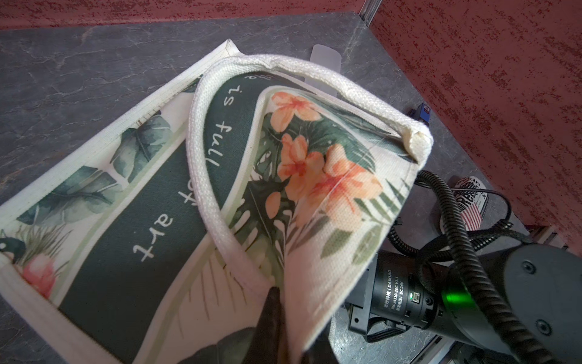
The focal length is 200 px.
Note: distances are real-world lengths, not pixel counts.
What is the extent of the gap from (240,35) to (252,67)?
36.8 cm

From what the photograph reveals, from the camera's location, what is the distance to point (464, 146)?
56.5cm

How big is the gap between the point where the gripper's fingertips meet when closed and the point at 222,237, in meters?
0.055

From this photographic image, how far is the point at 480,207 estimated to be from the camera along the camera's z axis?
0.389 m

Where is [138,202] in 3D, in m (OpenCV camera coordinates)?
(-0.131, 0.018, 0.179)

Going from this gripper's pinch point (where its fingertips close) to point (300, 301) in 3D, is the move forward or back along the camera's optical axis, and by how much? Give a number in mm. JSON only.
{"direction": "back", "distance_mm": 22}

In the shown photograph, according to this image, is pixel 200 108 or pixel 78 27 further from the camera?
pixel 78 27

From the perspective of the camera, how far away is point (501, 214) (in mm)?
445

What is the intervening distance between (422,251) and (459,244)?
0.074 meters

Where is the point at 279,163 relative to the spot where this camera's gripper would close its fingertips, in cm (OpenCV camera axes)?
(-0.6, -6.1, 3.6)

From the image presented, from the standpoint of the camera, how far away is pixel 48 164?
277 millimetres

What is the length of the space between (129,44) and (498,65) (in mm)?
783

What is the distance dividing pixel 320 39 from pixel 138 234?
1.899 ft

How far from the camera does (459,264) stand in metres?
0.110

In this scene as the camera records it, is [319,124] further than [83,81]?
No

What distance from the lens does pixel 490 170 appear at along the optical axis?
53.0 centimetres

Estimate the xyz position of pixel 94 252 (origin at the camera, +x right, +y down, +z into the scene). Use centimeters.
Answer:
(-16.0, 5.6, 16.8)

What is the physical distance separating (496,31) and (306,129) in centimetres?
61.6

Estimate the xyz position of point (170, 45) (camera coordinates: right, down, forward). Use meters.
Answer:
(-0.239, -0.256, 0.411)

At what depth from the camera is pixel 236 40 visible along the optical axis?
18.12 inches

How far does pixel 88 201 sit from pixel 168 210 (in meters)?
0.094

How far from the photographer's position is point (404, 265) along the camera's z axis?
0.613ft

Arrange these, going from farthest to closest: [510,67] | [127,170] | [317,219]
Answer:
[510,67], [127,170], [317,219]

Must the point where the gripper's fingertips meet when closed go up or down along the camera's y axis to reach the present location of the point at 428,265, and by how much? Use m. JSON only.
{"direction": "down", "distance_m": 0.023}

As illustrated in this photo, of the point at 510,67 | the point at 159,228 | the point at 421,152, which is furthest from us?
the point at 510,67

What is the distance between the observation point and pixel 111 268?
0.522ft

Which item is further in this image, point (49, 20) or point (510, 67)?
point (510, 67)
